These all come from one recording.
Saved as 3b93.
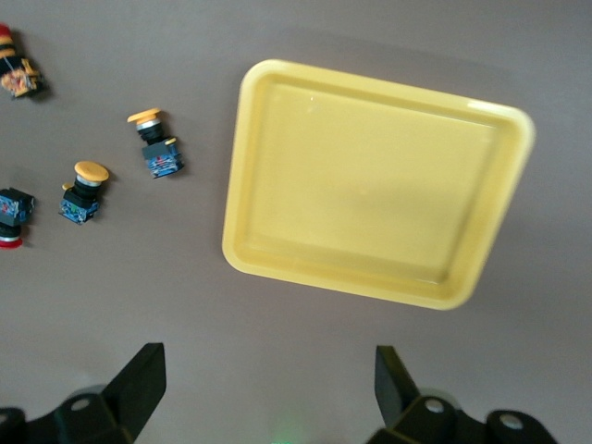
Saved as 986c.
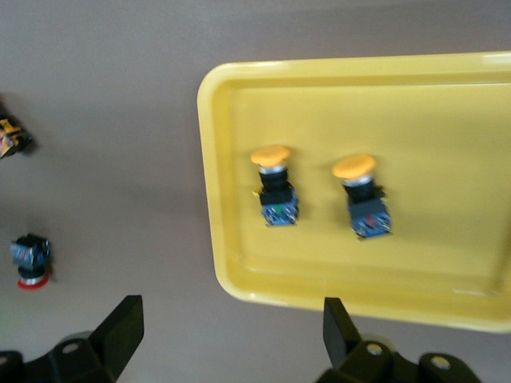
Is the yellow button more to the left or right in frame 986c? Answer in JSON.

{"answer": "right"}

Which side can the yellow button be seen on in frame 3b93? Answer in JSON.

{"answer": "left"}

